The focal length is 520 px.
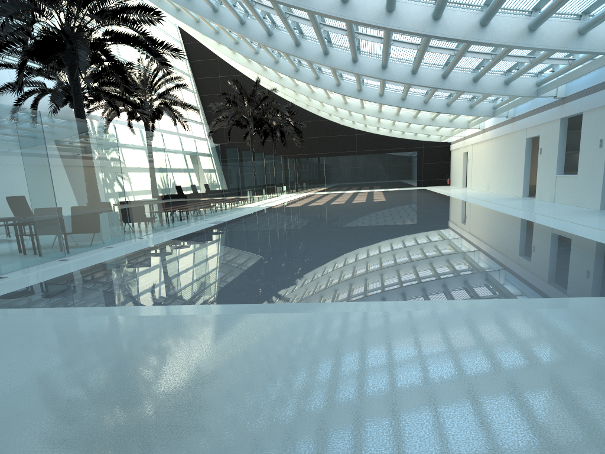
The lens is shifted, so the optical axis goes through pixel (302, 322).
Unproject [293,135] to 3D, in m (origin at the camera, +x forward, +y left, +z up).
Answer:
(40.97, 0.68, 14.88)

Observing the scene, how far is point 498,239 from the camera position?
31.5ft

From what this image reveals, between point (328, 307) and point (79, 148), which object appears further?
point (79, 148)

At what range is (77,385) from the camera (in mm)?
3442

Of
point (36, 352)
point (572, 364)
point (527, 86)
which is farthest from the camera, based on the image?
point (527, 86)

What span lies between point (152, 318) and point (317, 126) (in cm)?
3878

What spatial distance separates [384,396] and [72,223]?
9.13m

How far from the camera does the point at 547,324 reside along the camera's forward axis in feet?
13.8

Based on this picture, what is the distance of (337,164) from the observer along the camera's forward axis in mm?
39885

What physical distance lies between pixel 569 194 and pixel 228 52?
20460 millimetres

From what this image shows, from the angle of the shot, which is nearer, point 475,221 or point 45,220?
point 45,220

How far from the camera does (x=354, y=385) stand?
3207mm

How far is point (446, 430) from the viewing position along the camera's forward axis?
259cm

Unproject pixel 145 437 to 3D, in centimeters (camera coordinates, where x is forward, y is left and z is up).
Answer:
(268, 82, -60)

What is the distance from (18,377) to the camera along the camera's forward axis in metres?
3.66

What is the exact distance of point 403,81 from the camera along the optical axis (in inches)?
646

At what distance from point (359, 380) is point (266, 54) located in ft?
74.1

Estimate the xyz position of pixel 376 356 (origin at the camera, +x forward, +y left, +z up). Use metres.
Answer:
(3.69, -0.53, -0.24)

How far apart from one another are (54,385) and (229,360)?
1189 millimetres

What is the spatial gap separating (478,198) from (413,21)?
11988 mm

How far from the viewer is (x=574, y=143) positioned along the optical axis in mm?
17936

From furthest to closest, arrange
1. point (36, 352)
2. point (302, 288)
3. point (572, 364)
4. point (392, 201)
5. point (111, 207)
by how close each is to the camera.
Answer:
1. point (392, 201)
2. point (111, 207)
3. point (302, 288)
4. point (36, 352)
5. point (572, 364)
